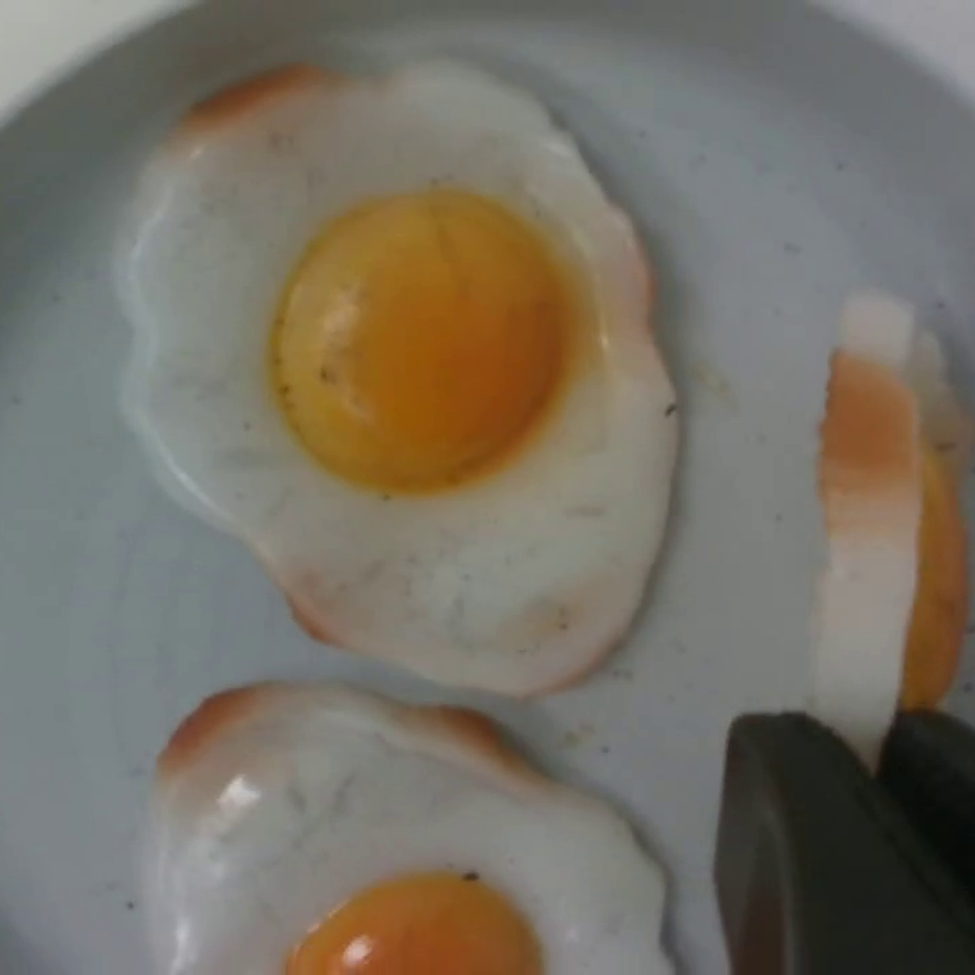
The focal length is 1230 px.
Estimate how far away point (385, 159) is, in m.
0.16
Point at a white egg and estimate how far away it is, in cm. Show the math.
Pixel: (337, 790)
Edges: (150, 829), (630, 829)
Apparent size = 630 - 150 = 480 px
Actual size: about 7.1 cm
Depth = focal length * actual size / apparent size = 1230 * 7.1 / 480 = 18.2 cm
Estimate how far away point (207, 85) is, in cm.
15.2
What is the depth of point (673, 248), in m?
0.17
